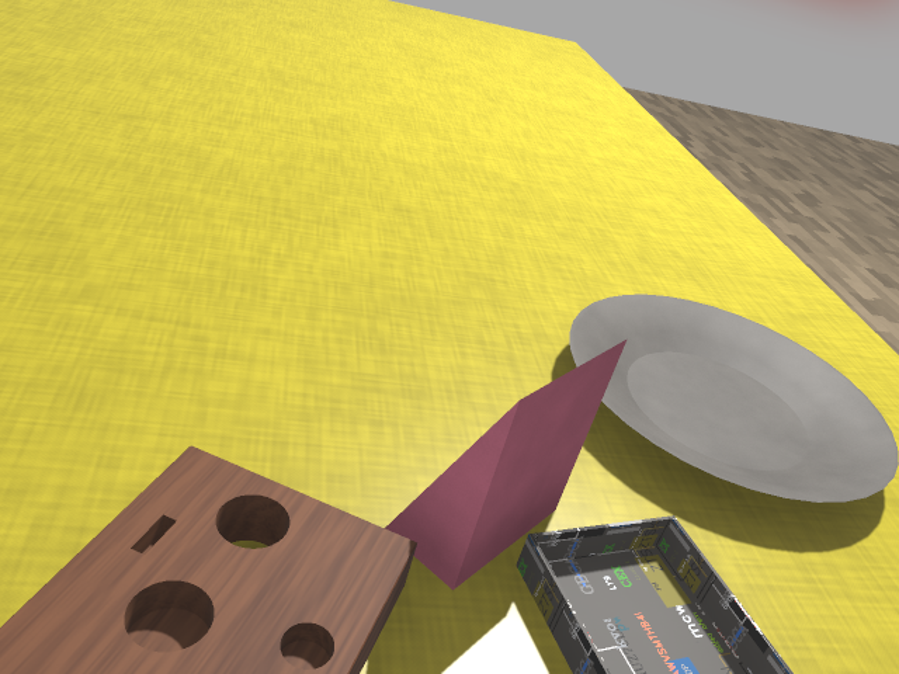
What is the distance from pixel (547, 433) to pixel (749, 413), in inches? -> 9.3 inches
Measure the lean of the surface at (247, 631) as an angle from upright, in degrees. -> 90°
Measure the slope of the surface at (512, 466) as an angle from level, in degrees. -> 90°
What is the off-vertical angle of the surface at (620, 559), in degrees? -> 89°
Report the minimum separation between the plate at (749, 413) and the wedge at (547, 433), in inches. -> 2.5 inches
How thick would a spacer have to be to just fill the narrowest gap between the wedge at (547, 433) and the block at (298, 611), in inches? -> 0.6 inches
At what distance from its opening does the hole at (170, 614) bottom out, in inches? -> 0.6 inches
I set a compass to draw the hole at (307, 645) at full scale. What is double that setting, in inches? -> 0.7 inches
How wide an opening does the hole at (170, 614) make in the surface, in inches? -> 1.1 inches
